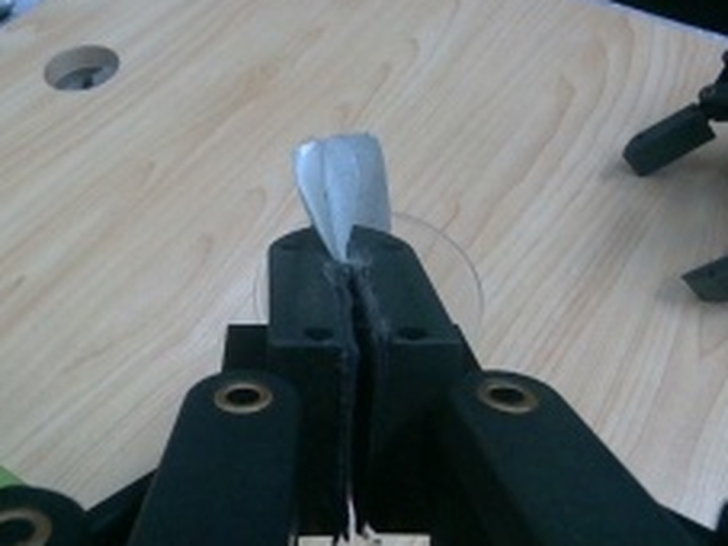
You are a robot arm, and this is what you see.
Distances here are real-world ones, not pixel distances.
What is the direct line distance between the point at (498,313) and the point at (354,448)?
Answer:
10.0 in
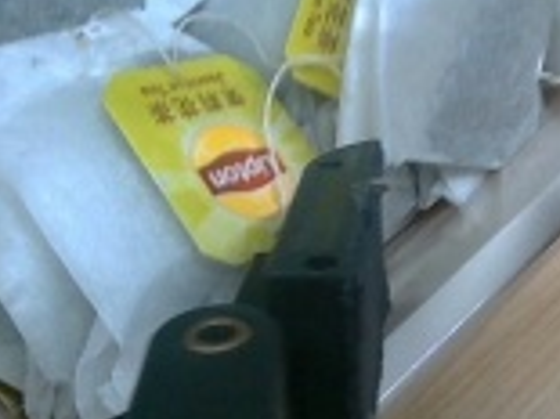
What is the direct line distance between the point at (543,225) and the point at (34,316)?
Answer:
2.7 in
